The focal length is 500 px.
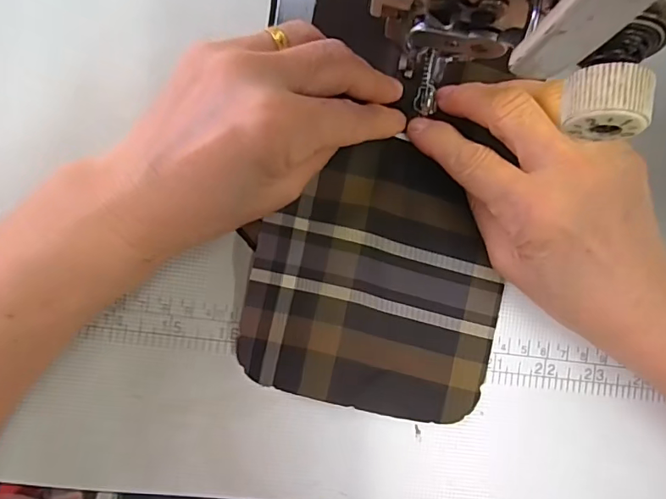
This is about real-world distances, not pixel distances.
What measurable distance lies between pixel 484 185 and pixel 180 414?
16.9 cm

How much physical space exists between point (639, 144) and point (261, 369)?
23.6cm

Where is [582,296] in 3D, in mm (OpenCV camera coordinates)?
(101, 19, 192)

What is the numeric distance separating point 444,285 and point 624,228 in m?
0.081

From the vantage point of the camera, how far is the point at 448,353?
0.231 m

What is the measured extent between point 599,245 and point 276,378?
0.150 meters

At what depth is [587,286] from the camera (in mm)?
190

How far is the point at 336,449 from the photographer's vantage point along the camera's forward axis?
22.6cm

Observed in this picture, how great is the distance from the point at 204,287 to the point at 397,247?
0.091 metres

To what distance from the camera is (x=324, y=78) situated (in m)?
0.195

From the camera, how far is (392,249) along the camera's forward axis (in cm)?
23.5

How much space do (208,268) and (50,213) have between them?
6.7 centimetres

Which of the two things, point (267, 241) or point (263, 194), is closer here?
point (263, 194)

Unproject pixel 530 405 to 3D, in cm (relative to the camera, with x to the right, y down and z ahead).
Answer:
(9.6, 7.6, 23.1)

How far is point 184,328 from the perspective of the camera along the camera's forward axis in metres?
0.231

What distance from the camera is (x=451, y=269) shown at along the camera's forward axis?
0.770 ft

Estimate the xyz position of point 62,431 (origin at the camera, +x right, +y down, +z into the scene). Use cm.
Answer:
(-12.1, 8.2, 22.8)

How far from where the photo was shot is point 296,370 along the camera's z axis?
0.229 metres

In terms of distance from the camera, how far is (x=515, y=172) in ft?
0.632

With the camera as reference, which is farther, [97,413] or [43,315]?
[97,413]

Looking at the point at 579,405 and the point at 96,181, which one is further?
the point at 579,405
